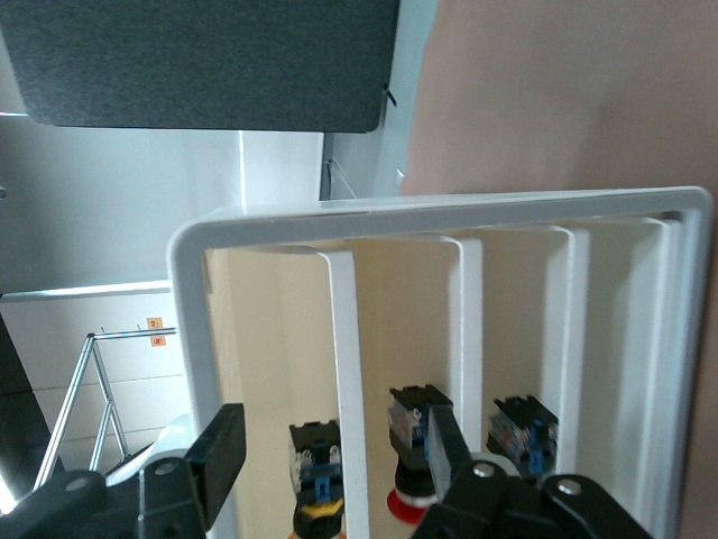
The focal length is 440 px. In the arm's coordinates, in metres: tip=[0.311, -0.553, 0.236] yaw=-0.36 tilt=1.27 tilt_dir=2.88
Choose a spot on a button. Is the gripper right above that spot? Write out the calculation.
Button: pixel (316, 503)
Where the gripper would land: right of the picture
Error right in the picture: about -0.068 m
Error up in the picture: about -0.079 m
Picture right, in the arm's axes = (cos(yaw), sin(yaw)) = (cos(-0.36), sin(-0.36)) = (0.936, -0.352)
Picture up, in the arm's axes = (-sin(yaw), cos(yaw)) = (0.352, 0.936)
Move = error right * picture right + error up * picture up = -0.068 * (0.936, -0.352) + (-0.079) * (0.352, 0.936) = (-0.091, -0.050) m
New position = tip + move = (0.311, -0.553) + (-0.091, -0.050) = (0.220, -0.603) m
Distance to move = sqrt((-0.091)^2 + (-0.050)^2) = 0.104 m
Lined up (within 0.02 m)? 0.104 >= 0.02, so no
